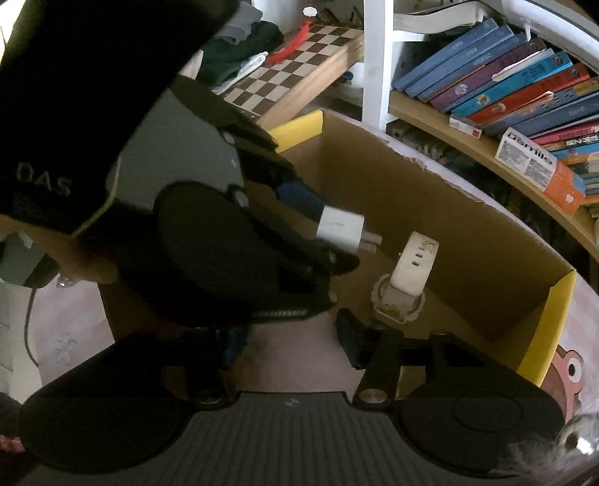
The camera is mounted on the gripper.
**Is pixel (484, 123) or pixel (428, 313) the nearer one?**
pixel (428, 313)

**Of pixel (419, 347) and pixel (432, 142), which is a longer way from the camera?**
pixel (432, 142)

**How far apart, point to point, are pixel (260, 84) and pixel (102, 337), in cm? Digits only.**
42.8

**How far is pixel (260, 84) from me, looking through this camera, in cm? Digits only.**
40.3

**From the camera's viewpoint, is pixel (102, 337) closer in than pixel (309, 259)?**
No

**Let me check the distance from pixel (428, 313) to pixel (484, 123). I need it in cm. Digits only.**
31.5

